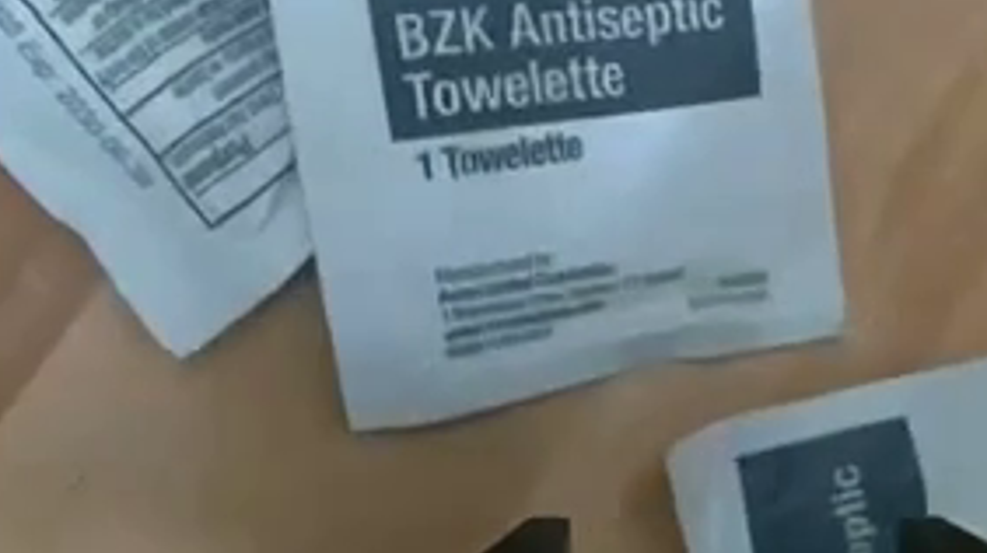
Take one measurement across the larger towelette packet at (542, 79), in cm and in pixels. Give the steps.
Physical size ≈ 5.3 cm
Edges: (291, 120), (813, 37)
Size in pixels = √((813 - 291)² + (120 - 37)²) = 529 px
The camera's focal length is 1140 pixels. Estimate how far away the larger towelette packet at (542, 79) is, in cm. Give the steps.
Depth = focal length · physical size / size in pixels = 1140 · 5.3 / 529 = 11.4 cm
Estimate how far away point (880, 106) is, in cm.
12.2
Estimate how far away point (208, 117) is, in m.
0.101
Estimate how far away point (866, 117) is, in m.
0.121
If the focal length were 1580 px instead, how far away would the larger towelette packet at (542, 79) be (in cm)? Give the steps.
Depth = focal length · physical size / size in pixels = 1580 · 5.3 / 529 = 15.8 cm
